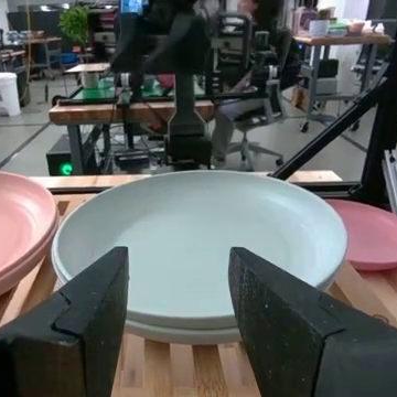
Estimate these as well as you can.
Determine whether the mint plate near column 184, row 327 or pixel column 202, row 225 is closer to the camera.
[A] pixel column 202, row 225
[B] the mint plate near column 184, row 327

[B] the mint plate near column 184, row 327

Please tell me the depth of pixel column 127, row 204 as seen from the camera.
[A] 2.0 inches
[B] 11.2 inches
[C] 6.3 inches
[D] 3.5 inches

[B] 11.2 inches

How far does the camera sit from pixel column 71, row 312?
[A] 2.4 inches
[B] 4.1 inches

[A] 2.4 inches

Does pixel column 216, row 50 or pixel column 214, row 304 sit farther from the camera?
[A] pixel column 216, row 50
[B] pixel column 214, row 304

[A] pixel column 216, row 50

